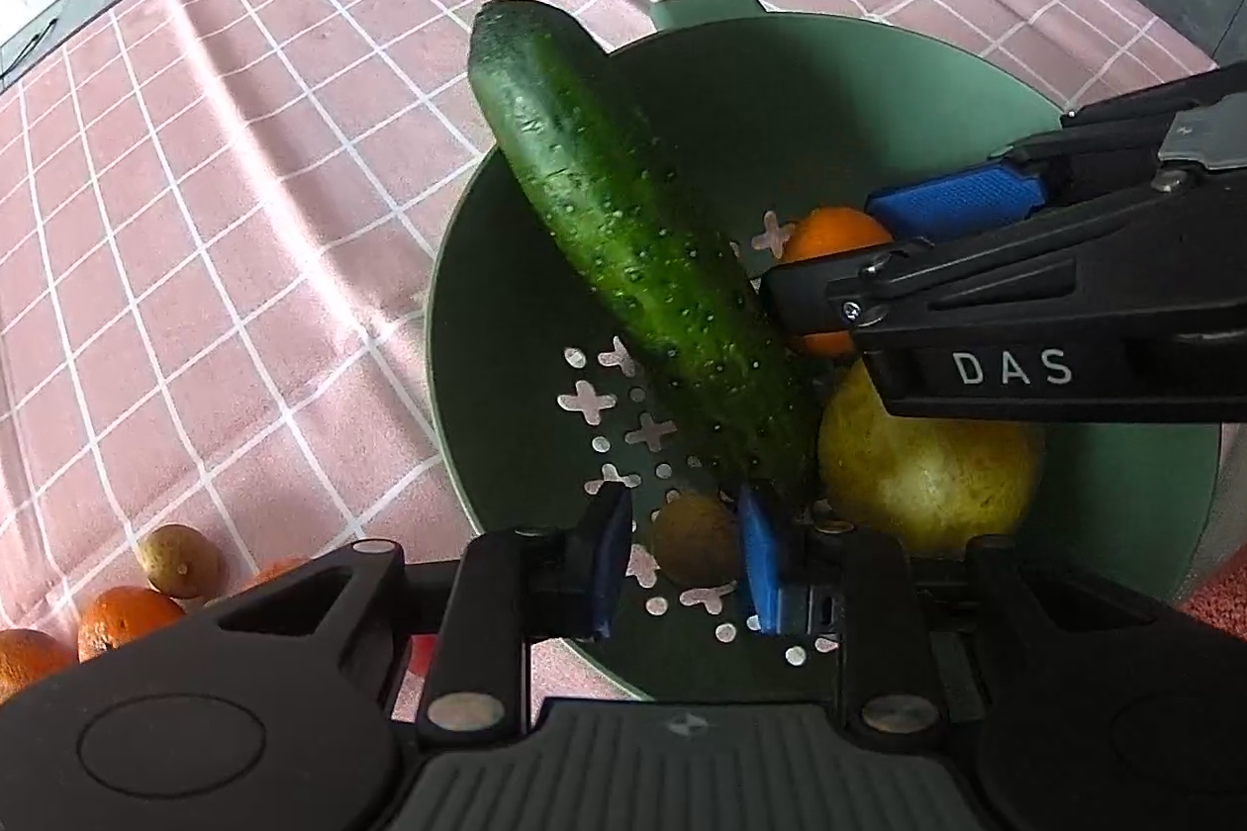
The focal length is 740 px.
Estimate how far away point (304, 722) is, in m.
0.05
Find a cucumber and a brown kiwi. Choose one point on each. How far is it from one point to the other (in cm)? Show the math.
Cucumber: at (631, 255), depth ≈ 16.4 cm
Brown kiwi: at (178, 558), depth ≈ 17.9 cm
Gap in the image plane ≈ 16.8 cm
Depth gap = 17.9 - 16.4 = 1.5 cm
Straight-line distance = sqrt(gap in the image plane^2 + depth gap^2) = sqrt(16.8^2 + 1.5^2) = 16.9 cm
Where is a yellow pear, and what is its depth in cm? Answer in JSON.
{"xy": [928, 461], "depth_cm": 16.3}
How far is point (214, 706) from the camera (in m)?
0.05
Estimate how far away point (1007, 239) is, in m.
0.12
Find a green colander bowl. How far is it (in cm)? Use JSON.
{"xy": [940, 77], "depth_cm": 21.0}
